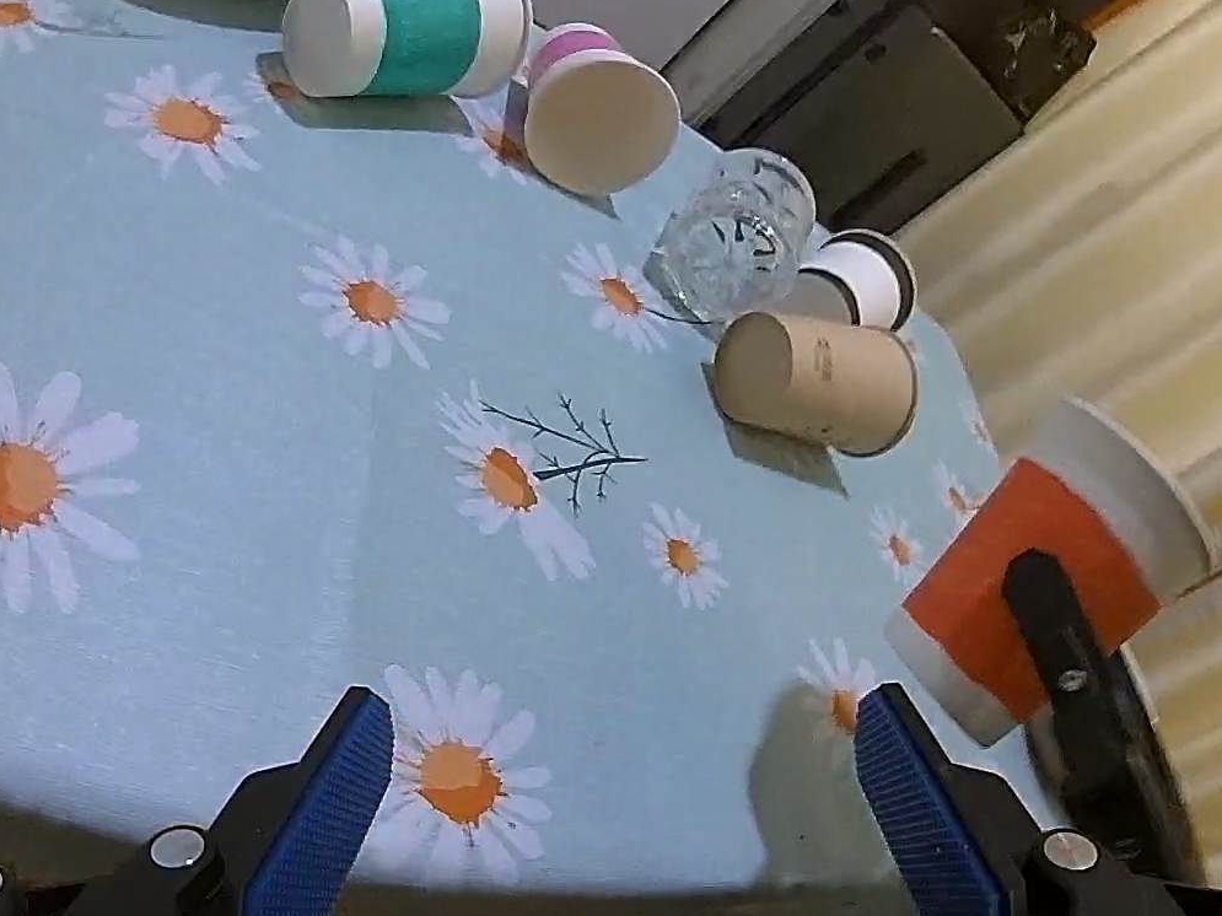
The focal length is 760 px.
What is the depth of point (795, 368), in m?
0.318
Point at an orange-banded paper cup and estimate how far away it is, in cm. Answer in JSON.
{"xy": [1086, 499], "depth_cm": 18.0}
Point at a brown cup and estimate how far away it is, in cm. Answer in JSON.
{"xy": [798, 377], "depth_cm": 31.9}
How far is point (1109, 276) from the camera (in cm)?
103.1
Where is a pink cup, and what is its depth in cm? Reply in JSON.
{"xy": [601, 122], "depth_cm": 33.0}
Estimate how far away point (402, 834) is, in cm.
16.5
